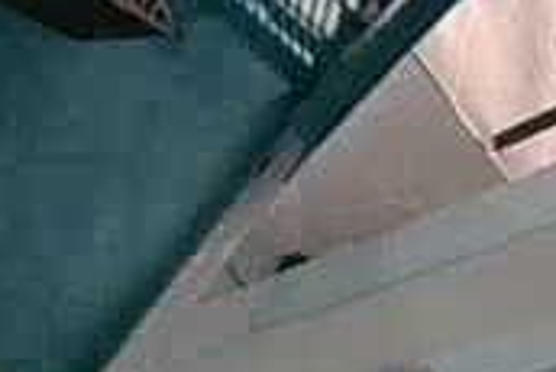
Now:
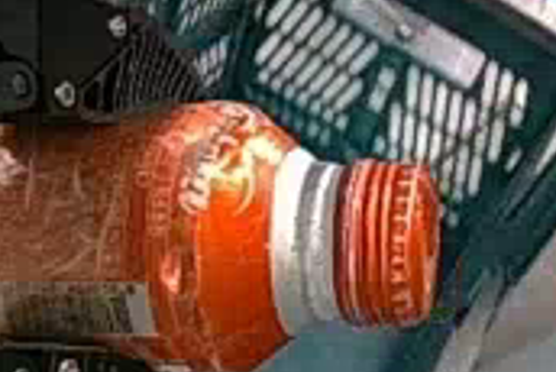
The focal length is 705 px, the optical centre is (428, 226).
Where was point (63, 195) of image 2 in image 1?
out of view
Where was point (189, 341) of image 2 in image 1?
moved
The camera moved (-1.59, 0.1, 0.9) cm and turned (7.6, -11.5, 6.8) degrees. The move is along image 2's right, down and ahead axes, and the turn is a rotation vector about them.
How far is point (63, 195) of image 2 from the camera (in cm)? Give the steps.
Same point in image 1: out of view, so can't triangulate
Depth ≈ 15.0 cm
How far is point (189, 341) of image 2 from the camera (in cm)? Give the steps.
Same point in image 1: it moved, so can't triangulate
Depth ≈ 14.7 cm
